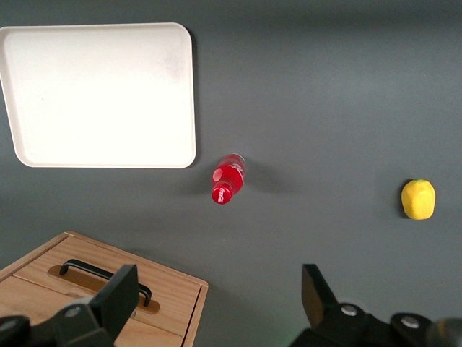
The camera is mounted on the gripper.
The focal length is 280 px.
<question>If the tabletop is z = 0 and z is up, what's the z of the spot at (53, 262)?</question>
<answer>Its height is 111 millimeters.</answer>
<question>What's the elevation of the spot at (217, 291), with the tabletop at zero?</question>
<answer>Its height is 0 millimeters.</answer>
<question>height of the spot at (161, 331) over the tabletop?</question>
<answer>It's 171 millimeters up.</answer>
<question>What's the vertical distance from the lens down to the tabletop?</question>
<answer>It's 547 millimeters up.</answer>
